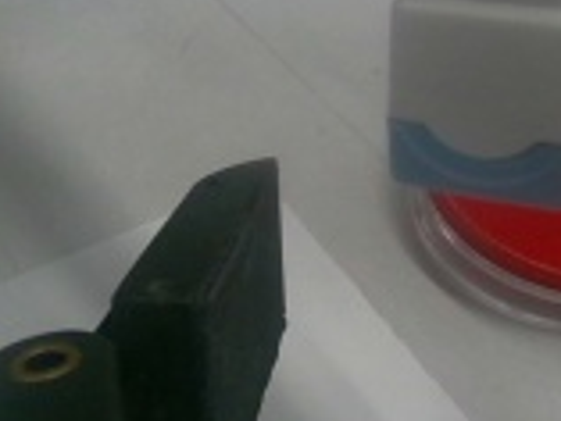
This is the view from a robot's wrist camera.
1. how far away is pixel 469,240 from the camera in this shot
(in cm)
17 cm
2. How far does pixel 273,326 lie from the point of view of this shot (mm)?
95 mm
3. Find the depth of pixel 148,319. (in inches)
3 in
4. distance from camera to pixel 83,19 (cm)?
25 cm
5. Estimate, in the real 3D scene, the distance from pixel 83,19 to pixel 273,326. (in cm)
18 cm
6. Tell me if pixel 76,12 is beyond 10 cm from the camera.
yes
